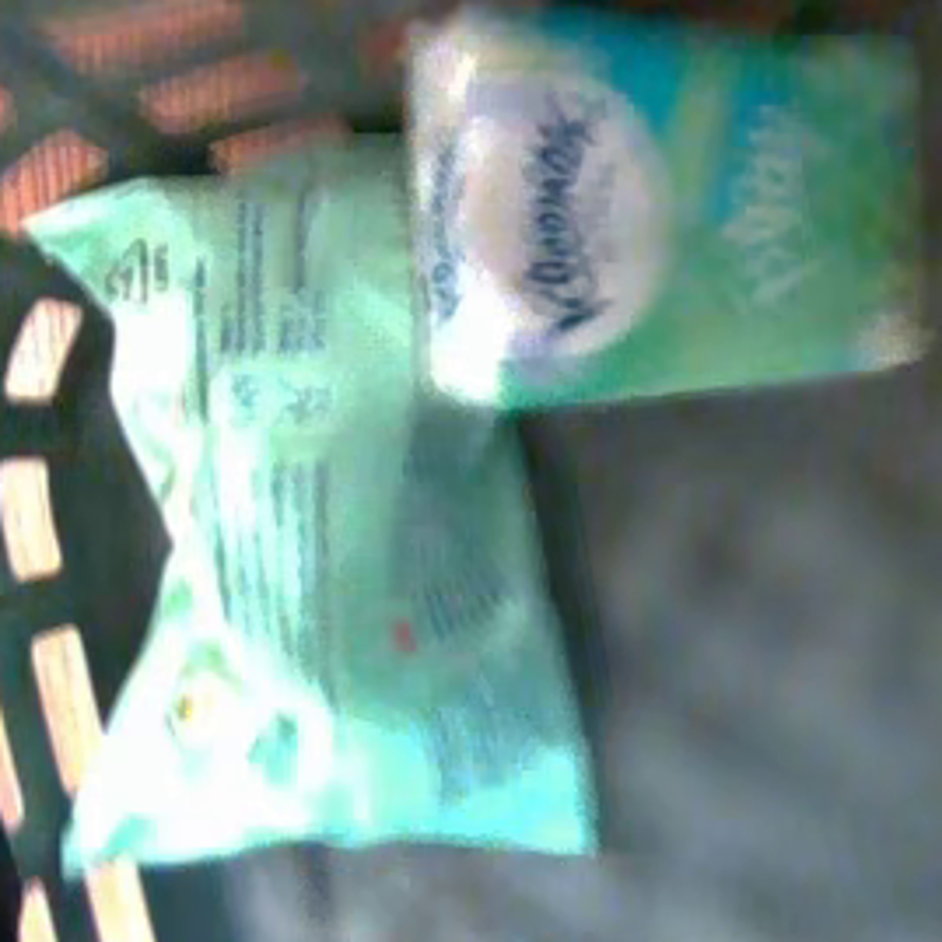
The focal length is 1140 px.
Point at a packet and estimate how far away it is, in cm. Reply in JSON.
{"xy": [348, 716], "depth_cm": 16.7}
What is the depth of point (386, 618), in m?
0.169
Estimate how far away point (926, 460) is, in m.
0.198
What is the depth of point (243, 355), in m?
0.159
